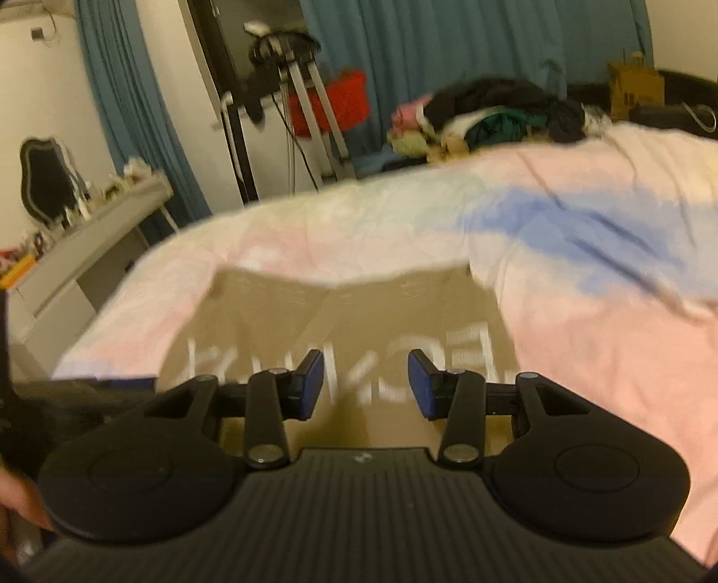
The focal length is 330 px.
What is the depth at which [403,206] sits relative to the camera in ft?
1.59

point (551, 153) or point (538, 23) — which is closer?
point (551, 153)

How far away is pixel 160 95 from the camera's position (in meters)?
1.42

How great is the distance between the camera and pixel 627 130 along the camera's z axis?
445 mm

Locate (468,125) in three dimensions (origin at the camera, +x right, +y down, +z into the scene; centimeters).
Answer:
(35.5, -50.9, 100.5)

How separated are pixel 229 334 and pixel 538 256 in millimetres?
308

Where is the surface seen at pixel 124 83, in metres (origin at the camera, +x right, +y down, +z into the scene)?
(-1.364, -1.101, 1.294)

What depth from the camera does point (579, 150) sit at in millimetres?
460

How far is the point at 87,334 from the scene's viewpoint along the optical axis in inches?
16.38

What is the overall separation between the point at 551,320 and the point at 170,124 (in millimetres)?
1992

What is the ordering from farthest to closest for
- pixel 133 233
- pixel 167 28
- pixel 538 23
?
1. pixel 133 233
2. pixel 167 28
3. pixel 538 23

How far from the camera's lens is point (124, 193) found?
1.26m

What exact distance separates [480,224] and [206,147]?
68.92 inches

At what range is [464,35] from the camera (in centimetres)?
114.4

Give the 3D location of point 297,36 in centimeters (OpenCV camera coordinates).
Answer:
(-23.6, -86.3, 95.9)

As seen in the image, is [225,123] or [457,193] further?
[225,123]

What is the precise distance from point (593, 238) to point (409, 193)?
28.8 centimetres

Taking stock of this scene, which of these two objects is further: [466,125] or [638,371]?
[466,125]

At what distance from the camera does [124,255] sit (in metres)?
1.63

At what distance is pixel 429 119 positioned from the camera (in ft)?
3.49

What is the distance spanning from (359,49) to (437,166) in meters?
1.03

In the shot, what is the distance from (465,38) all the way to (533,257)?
136.0 cm

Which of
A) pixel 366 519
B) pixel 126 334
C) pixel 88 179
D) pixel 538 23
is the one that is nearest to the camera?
pixel 366 519
